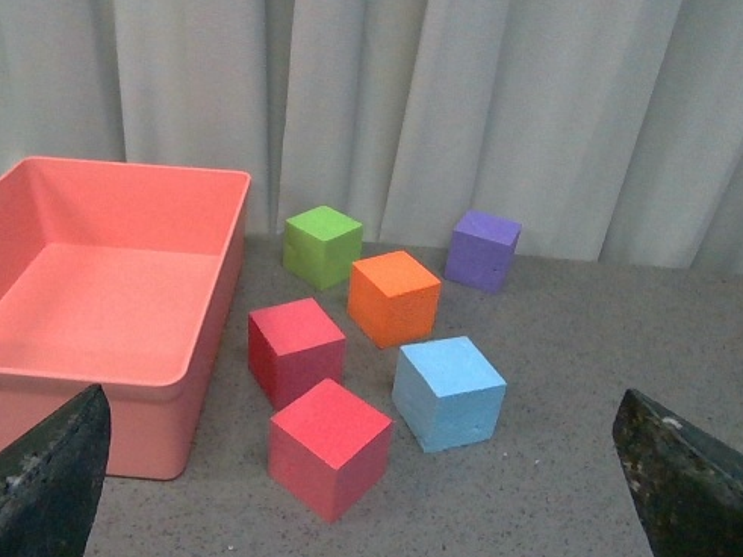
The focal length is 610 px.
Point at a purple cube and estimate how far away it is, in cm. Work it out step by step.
Location: (486, 239)
Edges: (470, 284), (493, 215)
Apparent size = sqrt((493 - 470)^2 + (284 - 215)^2) = 73 px
Actual size ≈ 7.8 cm
Depth = focal length * actual size / apparent size = 610 * 7.8 / 73 = 65.2 cm
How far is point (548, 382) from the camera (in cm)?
53.5
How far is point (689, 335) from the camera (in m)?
0.608
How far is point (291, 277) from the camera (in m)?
0.656
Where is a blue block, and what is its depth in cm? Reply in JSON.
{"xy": [448, 391], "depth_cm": 43.0}
